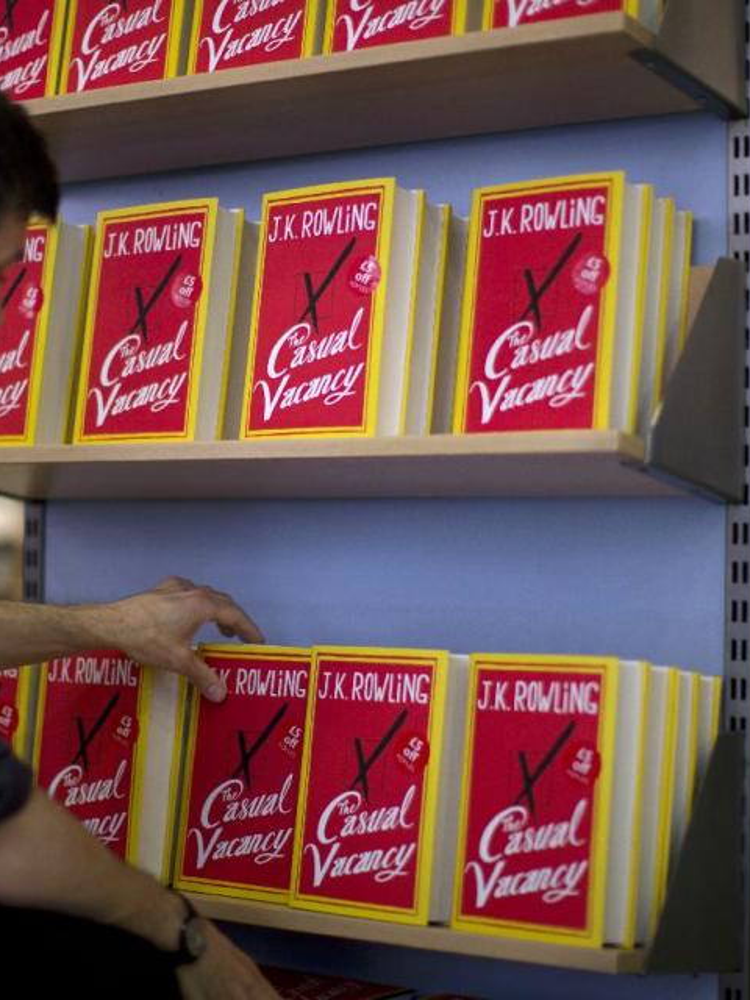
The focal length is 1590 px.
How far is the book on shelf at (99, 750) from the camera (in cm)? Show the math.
Edges: (116, 654), (117, 854)
Physical size ≈ 26.5 cm
Size in pixels = √((117 − 116)² + (854 − 654)²) = 200 px
Depth = focal length × physical size / size in pixels = 1590 × 26.5 / 200 = 210.7 cm
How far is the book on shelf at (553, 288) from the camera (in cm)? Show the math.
Edges: (556, 178), (556, 432)
Physical size ≈ 28.2 cm
Size in pixels = 432 − 178 = 254 px
Depth = focal length × physical size / size in pixels = 1590 × 28.2 / 254 = 176.5 cm
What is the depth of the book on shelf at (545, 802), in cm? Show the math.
Edges: (558, 656), (536, 939)
Physical size ≈ 31.1 cm
Size in pixels = √((558 − 536)² + (939 − 656)²) = 284 px
Depth = focal length × physical size / size in pixels = 1590 × 31.1 / 284 = 174.1 cm
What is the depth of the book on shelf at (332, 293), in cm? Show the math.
Edges: (343, 182), (343, 437)
Physical size ≈ 30.4 cm
Size in pixels = 437 − 182 = 255 px
Depth = focal length × physical size / size in pixels = 1590 × 30.4 / 255 = 189.6 cm
